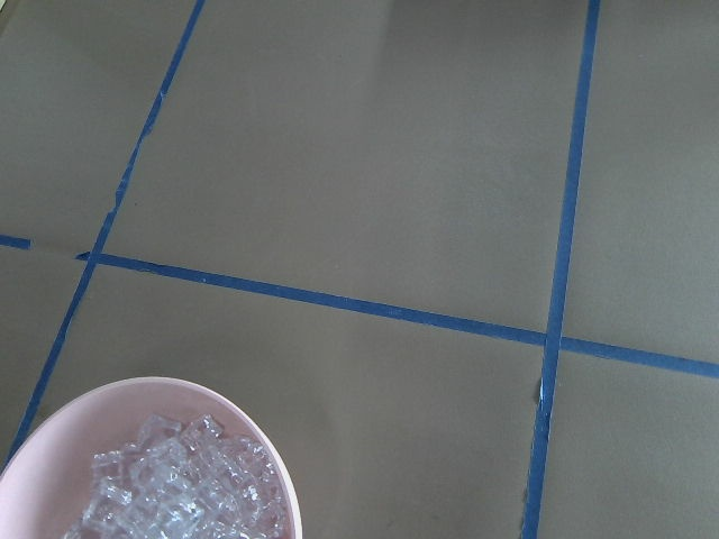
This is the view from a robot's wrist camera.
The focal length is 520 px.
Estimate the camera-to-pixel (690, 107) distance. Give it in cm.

43.4

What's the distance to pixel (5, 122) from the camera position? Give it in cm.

55.1

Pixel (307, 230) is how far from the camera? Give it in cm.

45.2

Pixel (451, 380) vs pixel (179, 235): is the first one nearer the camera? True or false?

True.

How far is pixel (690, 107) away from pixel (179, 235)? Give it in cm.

45.5

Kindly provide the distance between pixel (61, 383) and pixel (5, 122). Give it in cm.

30.3

